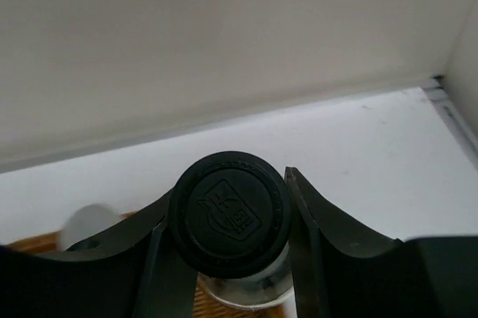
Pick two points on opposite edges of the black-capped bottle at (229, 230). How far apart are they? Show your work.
Physical size ≈ 3.1 cm
Edge pixels: (171, 231), (290, 229)
Size in the image = sqrt((290 - 171)^2 + (231 - 229)^2) = 119 px
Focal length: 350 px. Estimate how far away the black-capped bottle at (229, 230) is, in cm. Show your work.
Distance from the camera = focal length * physical size / size in the image = 350 * 3.1 / 119 = 9.1 cm
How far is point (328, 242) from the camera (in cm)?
7.2
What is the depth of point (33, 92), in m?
0.535
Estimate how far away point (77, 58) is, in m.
0.502
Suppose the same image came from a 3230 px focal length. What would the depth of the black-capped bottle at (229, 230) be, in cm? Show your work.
Distance from the camera = focal length * physical size / size in the image = 3230 * 3.1 / 119 = 84.1 cm
